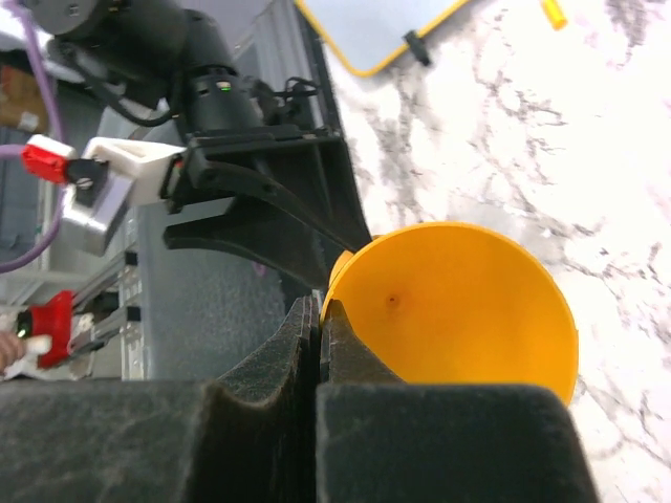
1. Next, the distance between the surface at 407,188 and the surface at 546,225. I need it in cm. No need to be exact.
15
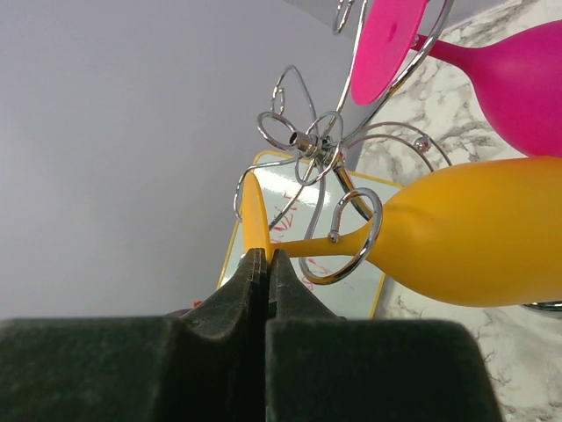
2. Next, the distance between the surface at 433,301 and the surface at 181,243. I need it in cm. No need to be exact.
49
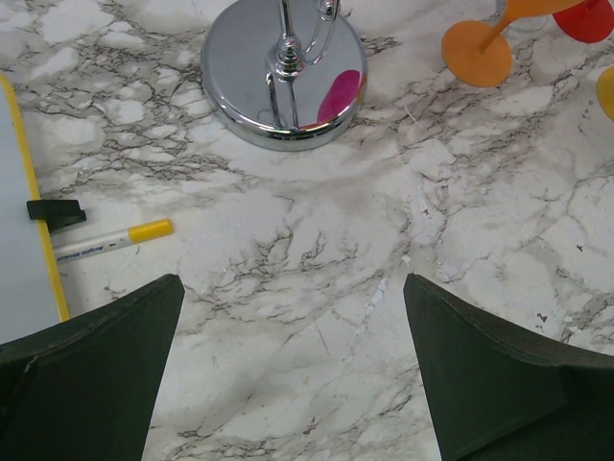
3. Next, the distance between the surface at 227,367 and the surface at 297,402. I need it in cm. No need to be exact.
6
